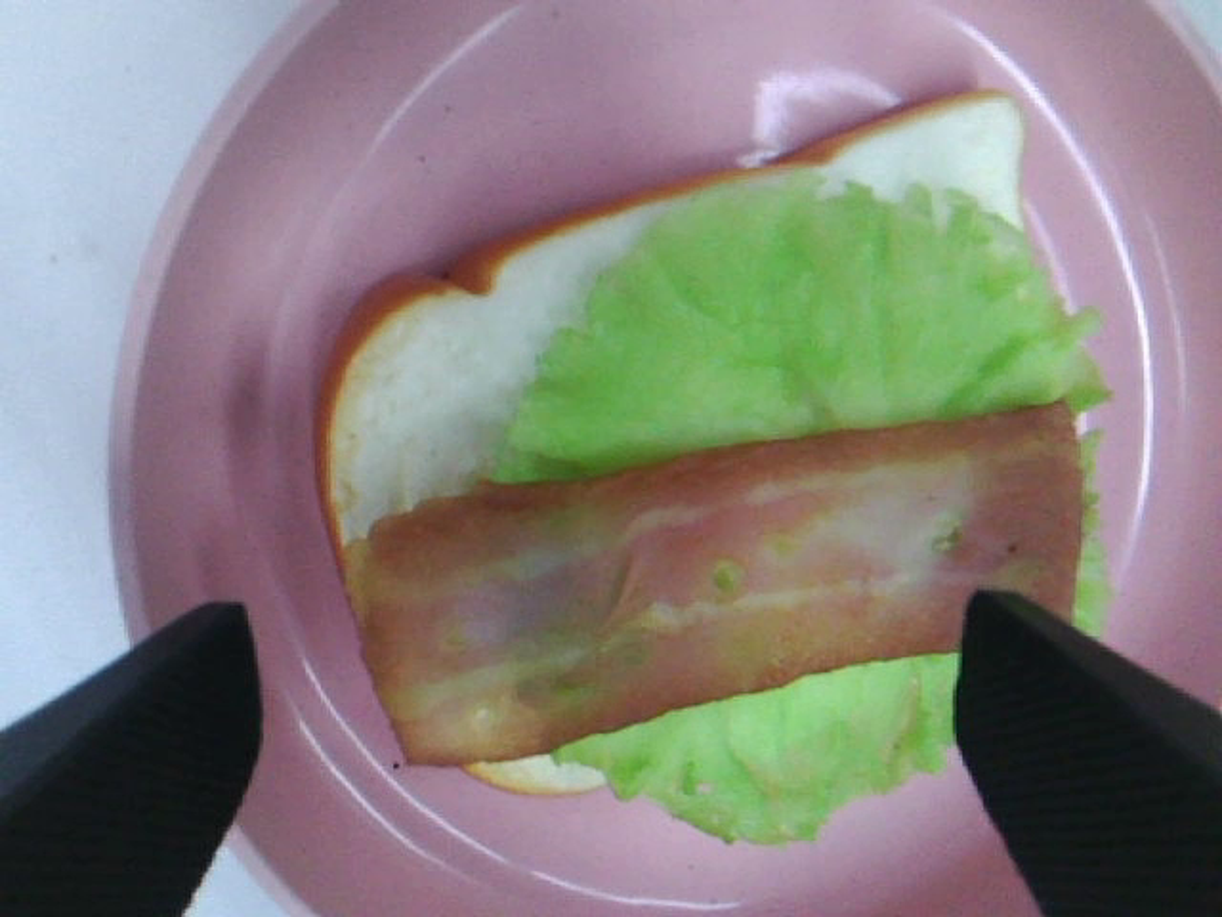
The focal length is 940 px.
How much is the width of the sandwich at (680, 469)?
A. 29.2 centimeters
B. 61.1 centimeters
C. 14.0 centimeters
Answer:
C.
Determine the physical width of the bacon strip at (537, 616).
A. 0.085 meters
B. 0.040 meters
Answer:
B.
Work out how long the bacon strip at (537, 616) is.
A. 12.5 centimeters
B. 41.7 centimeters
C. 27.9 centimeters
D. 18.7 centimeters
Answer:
A.
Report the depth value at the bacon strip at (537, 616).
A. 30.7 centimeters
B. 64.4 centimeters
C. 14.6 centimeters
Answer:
C.
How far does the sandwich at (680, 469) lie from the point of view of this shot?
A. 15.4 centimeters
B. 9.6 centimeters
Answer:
A.
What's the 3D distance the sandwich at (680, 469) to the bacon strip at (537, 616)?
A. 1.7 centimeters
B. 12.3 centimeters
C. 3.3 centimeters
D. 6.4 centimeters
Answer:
C.
